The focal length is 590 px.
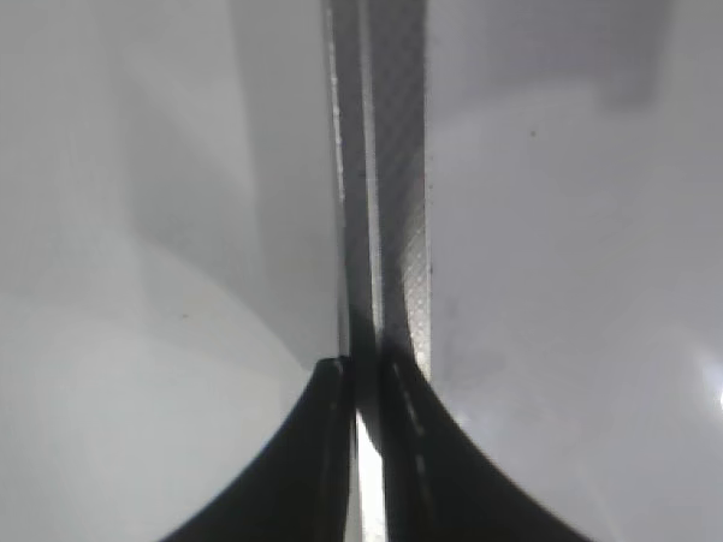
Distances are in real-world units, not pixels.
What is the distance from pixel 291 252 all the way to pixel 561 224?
0.05 metres

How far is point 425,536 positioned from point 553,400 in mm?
78

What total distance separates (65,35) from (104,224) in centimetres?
3.3

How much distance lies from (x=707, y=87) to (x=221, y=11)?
8.9 centimetres

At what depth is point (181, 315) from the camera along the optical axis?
0.12 meters

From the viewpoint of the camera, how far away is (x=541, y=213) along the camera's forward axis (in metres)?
0.11

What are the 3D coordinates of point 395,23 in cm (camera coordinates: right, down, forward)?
(0.6, -4.1, 9.8)

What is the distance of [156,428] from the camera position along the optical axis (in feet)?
0.42

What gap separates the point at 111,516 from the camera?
13.8cm

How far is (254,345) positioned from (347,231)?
32mm

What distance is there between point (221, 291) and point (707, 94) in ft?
0.33

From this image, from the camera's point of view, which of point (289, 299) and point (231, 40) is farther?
point (289, 299)

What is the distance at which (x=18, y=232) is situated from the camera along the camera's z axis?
0.358ft

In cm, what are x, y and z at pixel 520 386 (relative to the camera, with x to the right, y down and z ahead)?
(3.5, 2.5, 13.1)

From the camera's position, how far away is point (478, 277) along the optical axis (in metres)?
0.12

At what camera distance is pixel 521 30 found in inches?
4.01

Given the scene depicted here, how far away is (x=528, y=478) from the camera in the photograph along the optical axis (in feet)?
0.47

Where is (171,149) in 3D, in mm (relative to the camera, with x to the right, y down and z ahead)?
(-34, -22, 105)

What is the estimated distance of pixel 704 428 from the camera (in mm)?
141
